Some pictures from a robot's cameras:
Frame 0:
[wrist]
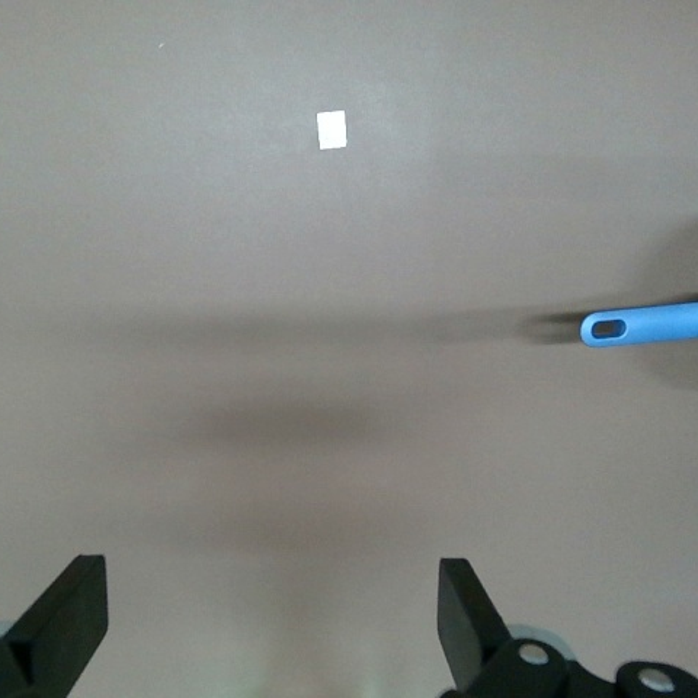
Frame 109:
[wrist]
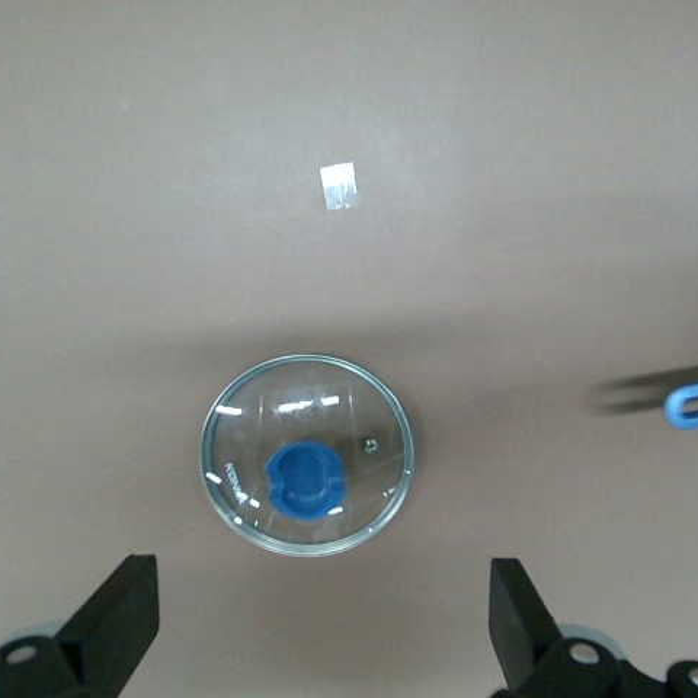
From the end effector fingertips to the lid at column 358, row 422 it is 11.2 in.
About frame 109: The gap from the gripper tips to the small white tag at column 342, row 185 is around 12.3 in.
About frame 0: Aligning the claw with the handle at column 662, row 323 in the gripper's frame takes 11.7 in right and 2.5 in up.
